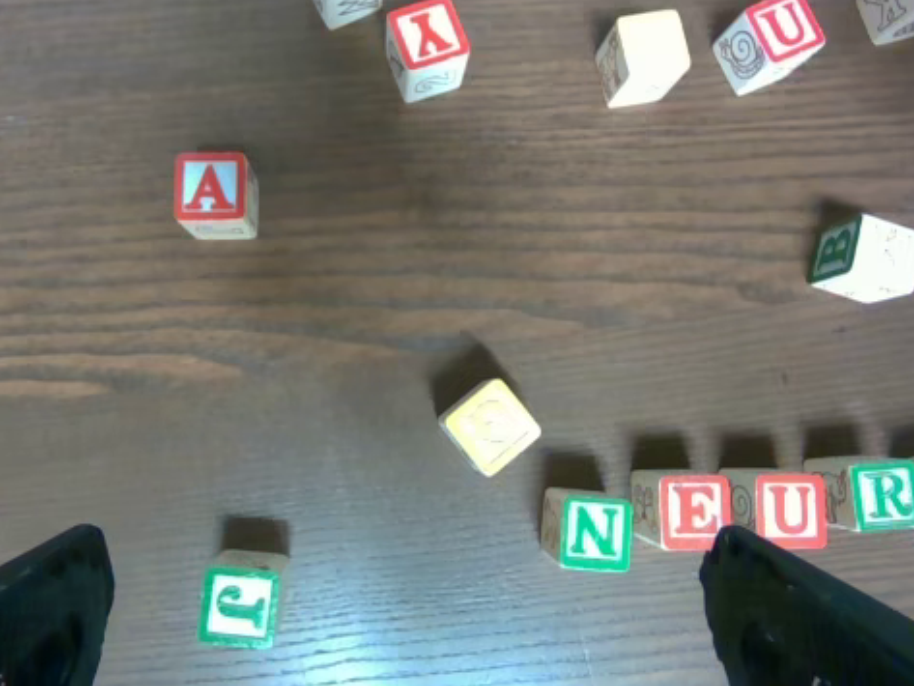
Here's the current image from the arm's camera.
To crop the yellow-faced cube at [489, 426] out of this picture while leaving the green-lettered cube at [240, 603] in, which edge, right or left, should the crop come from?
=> right
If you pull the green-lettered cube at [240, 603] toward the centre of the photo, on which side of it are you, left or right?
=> right
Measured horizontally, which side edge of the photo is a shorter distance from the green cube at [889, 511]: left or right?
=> right
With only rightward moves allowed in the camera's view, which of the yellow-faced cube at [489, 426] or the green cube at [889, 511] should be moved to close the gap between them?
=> the yellow-faced cube
